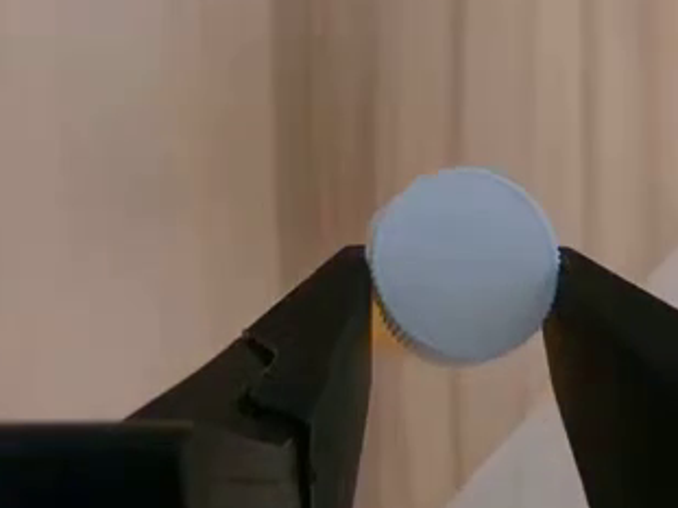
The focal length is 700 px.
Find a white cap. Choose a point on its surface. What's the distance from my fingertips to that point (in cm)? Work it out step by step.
Where the fingertips would meet: at (465, 273), depth: about 10.9 cm
White cap: at (463, 245), depth: about 9.0 cm
Forward = object depth - fingertip depth = 9.0 - 10.9 = -1.9 cm
Right of the fingertips: about -0.2 cm
Down from the fingertips: about -0.7 cm
Total distance = sqrt(forward^2 + right^2 + down^2) = sqrt((-1.9)^2 + (-0.2)^2 + (-0.7)^2) = 2.0 cm
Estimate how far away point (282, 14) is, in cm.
18.8
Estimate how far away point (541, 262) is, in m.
0.091
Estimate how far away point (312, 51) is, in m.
0.190
